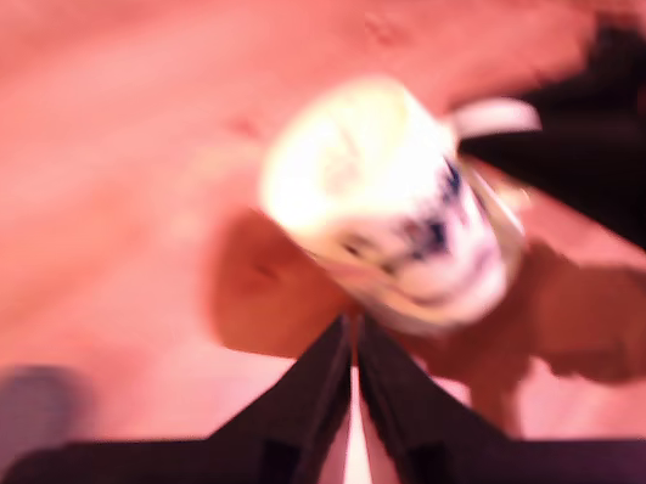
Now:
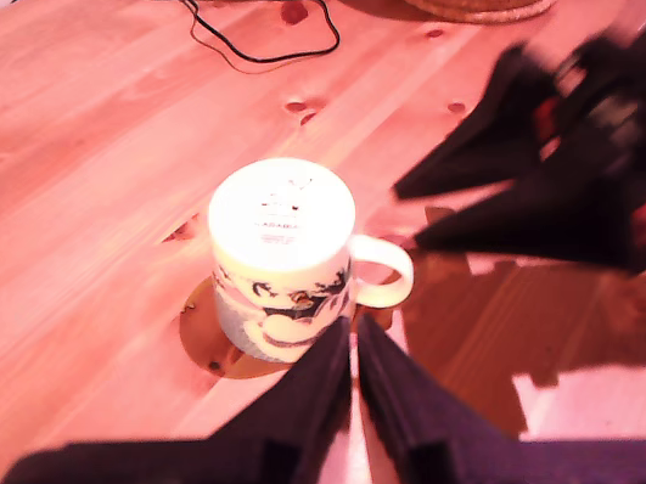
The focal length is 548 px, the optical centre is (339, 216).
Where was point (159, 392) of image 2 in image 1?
[211, 290]
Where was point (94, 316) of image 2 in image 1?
[143, 194]
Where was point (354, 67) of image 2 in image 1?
[441, 5]
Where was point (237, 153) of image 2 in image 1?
[312, 61]
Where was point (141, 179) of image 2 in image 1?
[206, 61]
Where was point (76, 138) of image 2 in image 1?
out of view
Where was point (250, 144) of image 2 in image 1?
[326, 55]
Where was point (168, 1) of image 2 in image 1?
out of view
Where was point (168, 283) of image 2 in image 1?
[228, 178]
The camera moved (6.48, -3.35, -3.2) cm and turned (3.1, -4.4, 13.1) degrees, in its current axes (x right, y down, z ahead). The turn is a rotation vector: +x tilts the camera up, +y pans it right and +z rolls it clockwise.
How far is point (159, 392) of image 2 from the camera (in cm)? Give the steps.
Same point in image 1: (211, 290)
Lens distortion: small
With the camera's turn undone = (211, 290) rotated by (-3.1, 4.4, -13.1) degrees = (277, 341)
Disparity in x = 277 - 159 = 118 px
Pixels from centre = 277 - 339 = -62 px
Depth = (focal length · move right - pixels from centre · move ahead) / disparity = (548 · 6.48 - (-62) · (-3.2)) / 118 = (3551.04 - 198.4) / 118 = 3352.64 / 118 = 28.4 cm
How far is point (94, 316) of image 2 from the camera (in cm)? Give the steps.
Same point in image 1: (143, 194)
Lens distortion: small
With the camera's turn undone = (143, 194) rotated by (-3.1, 4.4, -13.1) degrees = (192, 263)
Disparity in x = 192 - 94 = 98 px
Pixels from centre = 192 - 339 = -147 px
Depth = (focal length · move right - pixels from centre · move ahead) / disparity = (548 · 6.48 - (-147) · (-3.2)) / 98 = (3551.04 - 470.4) / 98 = 3080.64 / 98 = 31.4 cm
